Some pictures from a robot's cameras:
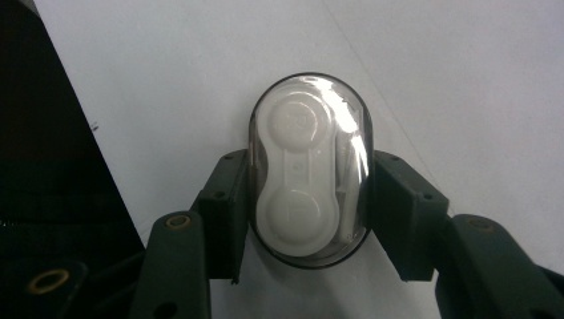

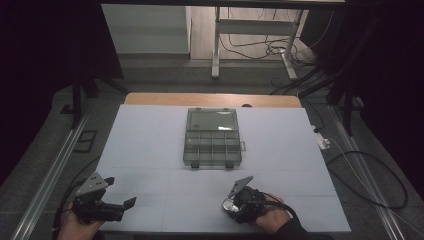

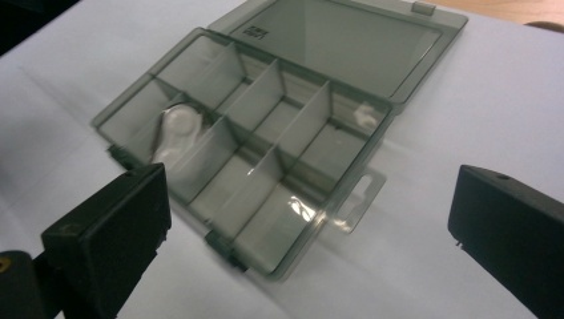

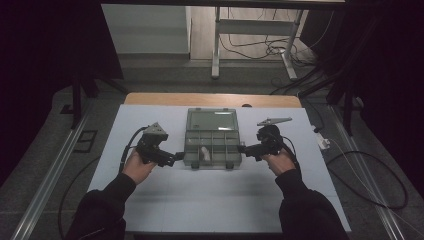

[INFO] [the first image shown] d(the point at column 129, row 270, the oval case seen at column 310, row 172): 5.1 cm
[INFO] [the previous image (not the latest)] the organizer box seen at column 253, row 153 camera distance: 23.2 cm
